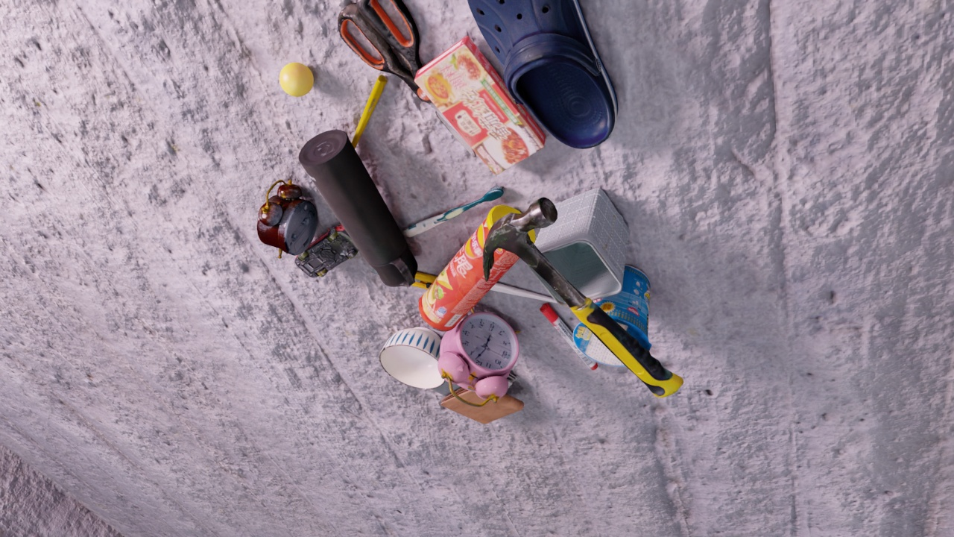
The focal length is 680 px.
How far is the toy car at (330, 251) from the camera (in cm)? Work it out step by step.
Edges: (301, 270), (349, 237)
Real size across the line of sight ≈ 8.8 cm
Apparent size = sqrt((349 - 301)^2 + (270 - 237)^2) = 58 px
Depth = focal length * real size / apparent size = 680 * 8.8 / 58 = 103.2 cm
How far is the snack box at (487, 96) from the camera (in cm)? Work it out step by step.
Edges: (437, 56), (519, 162)
Real size across the line of sight ≈ 15.3 cm
Apparent size = sqrt((519 - 437)^2 + (162 - 56)^2) = 134 px
Depth = focal length * real size / apparent size = 680 * 15.3 / 134 = 77.6 cm
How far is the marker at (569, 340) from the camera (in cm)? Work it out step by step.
Edges: (542, 304), (595, 369)
Real size across the line of sight ≈ 12.7 cm
Apparent size = sqrt((595 - 542)^2 + (369 - 304)^2) = 84 px
Depth = focal length * real size / apparent size = 680 * 12.7 / 84 = 102.8 cm
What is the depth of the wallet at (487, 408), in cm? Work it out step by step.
Edges: (441, 399), (522, 409)
Real size across the line of sight ≈ 14.0 cm
Apparent size = sqrt((522 - 441)^2 + (409 - 399)^2) = 82 px
Depth = focal length * real size / apparent size = 680 * 14.0 / 82 = 116.1 cm
